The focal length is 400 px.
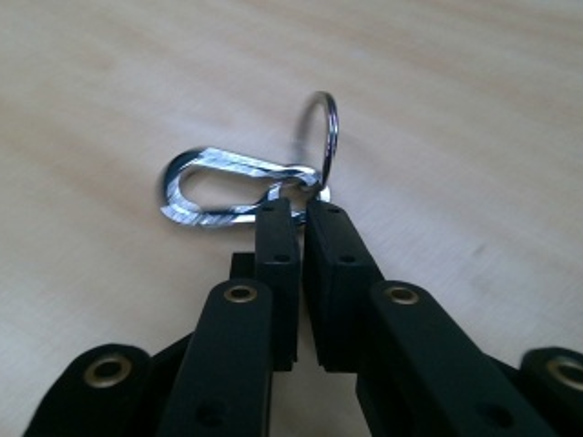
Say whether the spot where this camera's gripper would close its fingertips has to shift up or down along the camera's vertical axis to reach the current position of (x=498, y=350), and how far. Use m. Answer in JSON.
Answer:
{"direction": "down", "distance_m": 0.028}

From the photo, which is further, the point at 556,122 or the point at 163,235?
the point at 556,122

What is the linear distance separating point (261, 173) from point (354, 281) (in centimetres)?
4.6

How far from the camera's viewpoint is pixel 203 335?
60mm

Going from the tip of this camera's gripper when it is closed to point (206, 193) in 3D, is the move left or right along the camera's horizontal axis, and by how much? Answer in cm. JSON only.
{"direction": "left", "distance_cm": 2.6}

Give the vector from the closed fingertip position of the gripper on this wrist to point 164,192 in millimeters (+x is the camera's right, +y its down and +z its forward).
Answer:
(-39, -14, 3)

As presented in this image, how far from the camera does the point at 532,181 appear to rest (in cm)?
12.6

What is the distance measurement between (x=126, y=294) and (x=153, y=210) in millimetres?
25

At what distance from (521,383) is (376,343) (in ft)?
0.07

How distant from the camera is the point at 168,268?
10.9cm

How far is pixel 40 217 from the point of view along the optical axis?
0.11m

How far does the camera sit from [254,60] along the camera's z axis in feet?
0.45

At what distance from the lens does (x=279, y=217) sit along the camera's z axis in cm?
9.0

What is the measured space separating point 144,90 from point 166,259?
0.199 feet

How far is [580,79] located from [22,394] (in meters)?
0.20

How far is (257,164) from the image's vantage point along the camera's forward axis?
112 millimetres

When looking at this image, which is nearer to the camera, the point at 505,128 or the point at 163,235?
the point at 163,235

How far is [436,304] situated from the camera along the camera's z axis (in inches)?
2.77

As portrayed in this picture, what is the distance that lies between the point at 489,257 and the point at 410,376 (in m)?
0.07

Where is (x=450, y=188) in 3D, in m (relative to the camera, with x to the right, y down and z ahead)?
(0.048, -0.009, 0.124)

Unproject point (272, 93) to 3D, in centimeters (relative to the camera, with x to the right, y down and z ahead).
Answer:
(-0.7, -4.2, 13.3)

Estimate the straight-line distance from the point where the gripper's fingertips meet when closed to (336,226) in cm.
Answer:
2.7

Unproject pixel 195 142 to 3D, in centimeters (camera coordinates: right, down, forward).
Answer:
(-3.1, -2.4, 12.4)

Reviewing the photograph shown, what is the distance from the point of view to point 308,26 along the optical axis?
0.476ft

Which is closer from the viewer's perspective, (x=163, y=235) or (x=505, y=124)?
(x=163, y=235)
